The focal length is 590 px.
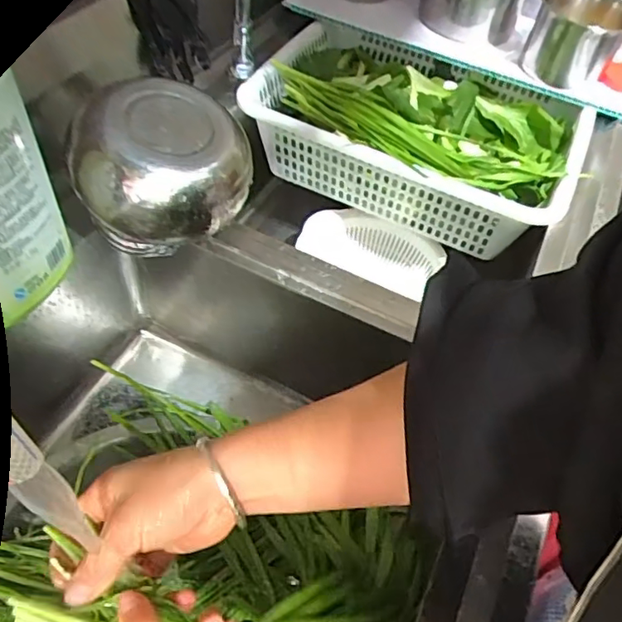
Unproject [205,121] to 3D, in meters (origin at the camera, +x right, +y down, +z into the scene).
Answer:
(-0.099, -0.178, 0.553)

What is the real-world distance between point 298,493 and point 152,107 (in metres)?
0.377

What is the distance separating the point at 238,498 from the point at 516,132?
734mm

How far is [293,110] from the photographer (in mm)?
797

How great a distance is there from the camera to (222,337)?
710 millimetres

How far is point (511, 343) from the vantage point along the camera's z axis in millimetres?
313

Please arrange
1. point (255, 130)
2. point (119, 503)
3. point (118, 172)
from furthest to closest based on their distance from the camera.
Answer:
point (255, 130)
point (118, 172)
point (119, 503)

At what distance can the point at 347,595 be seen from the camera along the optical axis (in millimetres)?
391

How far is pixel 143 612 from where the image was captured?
13.71 inches

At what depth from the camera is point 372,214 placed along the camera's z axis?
83.4cm

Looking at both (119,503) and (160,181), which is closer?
(119,503)

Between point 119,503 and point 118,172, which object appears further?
point 118,172

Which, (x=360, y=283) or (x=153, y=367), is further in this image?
(x=153, y=367)

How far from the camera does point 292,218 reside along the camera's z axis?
3.061ft

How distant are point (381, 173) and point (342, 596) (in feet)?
1.714

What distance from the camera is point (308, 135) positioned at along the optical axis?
74.9 centimetres

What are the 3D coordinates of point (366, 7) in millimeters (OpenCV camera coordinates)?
(93, -513, 996)

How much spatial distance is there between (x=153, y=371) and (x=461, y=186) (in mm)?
440

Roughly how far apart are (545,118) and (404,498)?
2.200 ft

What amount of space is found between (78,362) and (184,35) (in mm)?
421

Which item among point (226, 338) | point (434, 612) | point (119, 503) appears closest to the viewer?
point (119, 503)

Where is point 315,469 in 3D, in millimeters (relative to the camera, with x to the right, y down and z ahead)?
(3, 97, 359)

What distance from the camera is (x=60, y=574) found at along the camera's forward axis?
0.367 metres
